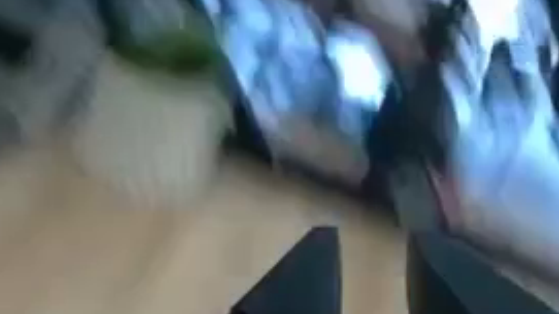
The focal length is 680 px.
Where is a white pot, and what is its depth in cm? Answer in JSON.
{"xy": [147, 141], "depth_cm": 62.6}
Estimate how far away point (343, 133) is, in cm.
82.7
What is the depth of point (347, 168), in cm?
79.5
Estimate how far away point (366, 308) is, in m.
0.609
